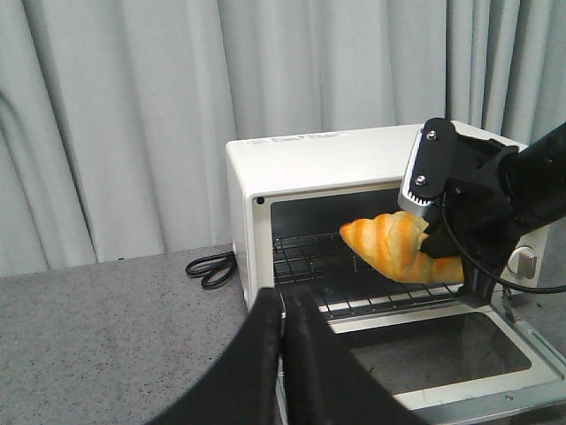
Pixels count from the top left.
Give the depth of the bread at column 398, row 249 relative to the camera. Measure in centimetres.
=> 42.2 centimetres
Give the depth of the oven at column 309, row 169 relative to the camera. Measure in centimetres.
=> 47.2 centimetres
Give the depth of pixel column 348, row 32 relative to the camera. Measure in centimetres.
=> 68.2 centimetres
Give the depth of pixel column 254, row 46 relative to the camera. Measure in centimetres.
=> 67.5 centimetres
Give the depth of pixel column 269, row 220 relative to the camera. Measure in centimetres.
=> 44.5 centimetres
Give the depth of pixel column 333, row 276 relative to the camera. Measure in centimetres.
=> 56.3 centimetres
